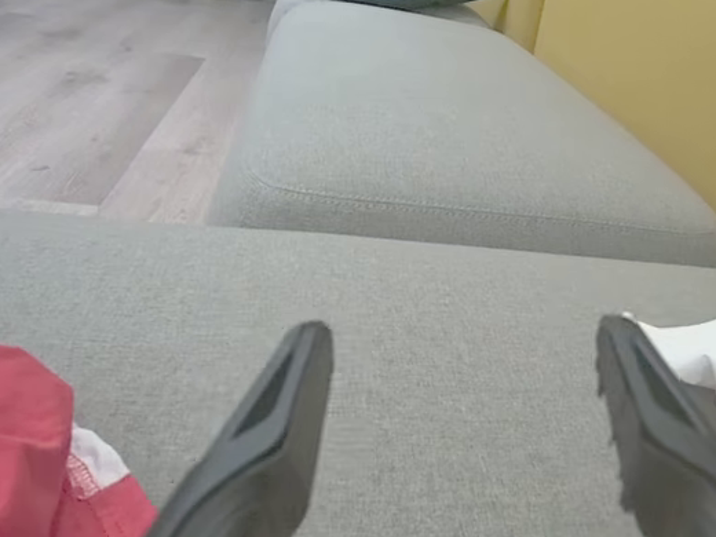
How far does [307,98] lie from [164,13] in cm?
241.7

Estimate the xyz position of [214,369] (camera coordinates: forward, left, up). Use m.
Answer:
(0.321, 0.065, -0.047)

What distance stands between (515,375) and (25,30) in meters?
2.473

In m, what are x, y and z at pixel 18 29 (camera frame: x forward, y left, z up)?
(2.373, 1.101, 0.783)

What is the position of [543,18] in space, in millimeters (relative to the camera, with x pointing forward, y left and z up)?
(1542, -434, 589)

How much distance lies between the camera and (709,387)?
31.0 cm

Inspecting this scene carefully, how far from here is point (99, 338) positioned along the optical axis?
1.110 ft

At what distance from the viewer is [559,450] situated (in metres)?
0.286

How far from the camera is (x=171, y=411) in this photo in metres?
0.294

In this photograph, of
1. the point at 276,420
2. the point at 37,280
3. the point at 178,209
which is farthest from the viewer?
the point at 178,209

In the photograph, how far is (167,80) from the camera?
2077mm

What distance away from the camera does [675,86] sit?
92.1cm

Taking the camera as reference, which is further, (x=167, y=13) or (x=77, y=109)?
(x=167, y=13)

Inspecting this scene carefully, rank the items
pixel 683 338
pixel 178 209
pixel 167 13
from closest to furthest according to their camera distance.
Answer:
1. pixel 683 338
2. pixel 178 209
3. pixel 167 13

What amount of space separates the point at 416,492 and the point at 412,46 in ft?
3.281

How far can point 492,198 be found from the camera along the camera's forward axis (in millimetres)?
661

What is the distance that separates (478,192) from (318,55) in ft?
1.497

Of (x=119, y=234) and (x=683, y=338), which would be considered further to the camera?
(x=119, y=234)

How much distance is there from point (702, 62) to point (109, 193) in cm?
106.5

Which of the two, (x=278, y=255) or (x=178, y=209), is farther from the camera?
(x=178, y=209)

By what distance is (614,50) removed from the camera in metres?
1.138

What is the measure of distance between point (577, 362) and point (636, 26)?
92.8 cm

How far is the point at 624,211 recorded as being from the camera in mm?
674
